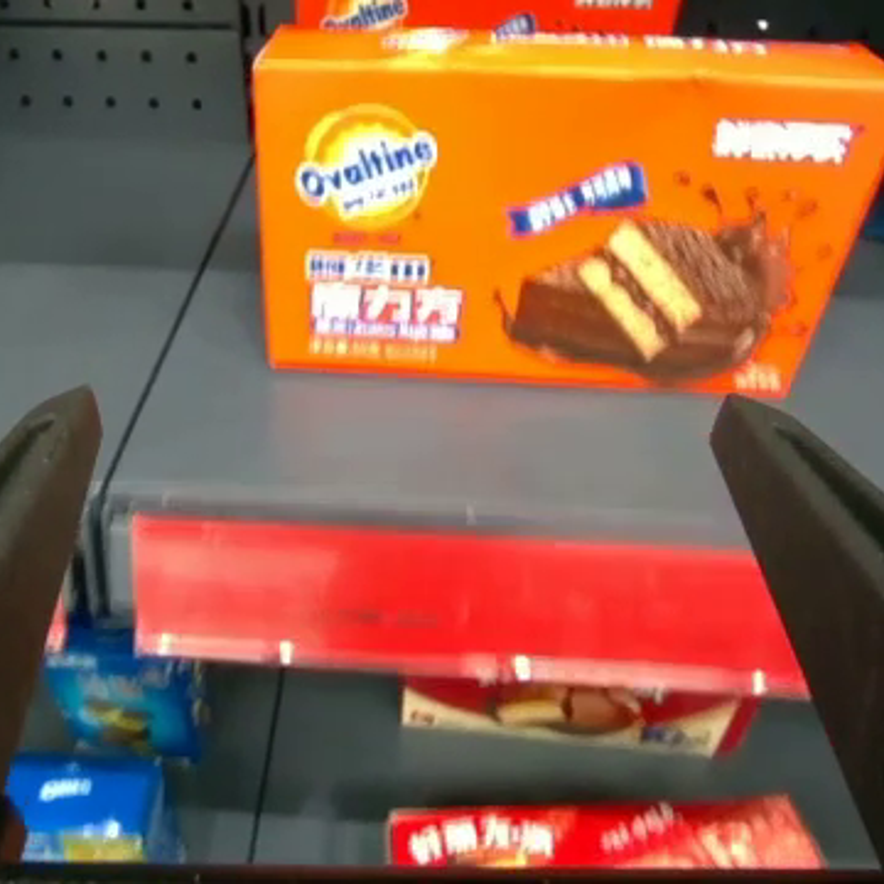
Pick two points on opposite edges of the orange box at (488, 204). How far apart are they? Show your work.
True size ~ 18.8 cm
Endpoints: (260, 193), (858, 224)
Size in pixels = sqrt((858 - 260)**2 + (224 - 193)**2) = 599 px
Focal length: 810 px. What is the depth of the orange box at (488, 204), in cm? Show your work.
Depth = focal length * true size / size in pixels = 810 * 18.8 / 599 = 25.4 cm
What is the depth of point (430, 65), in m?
0.24
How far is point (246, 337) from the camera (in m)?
0.31
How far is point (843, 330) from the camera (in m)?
0.33
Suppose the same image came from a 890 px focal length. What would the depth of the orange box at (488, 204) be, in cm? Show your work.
Depth = focal length * true size / size in pixels = 890 * 18.8 / 599 = 27.9 cm
